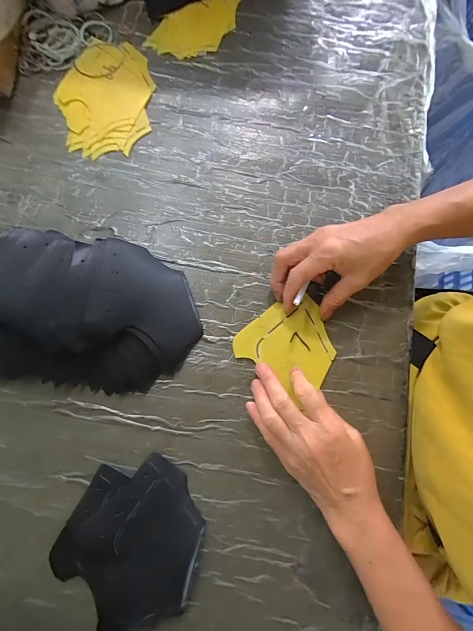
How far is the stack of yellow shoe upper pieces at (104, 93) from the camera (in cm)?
38.8
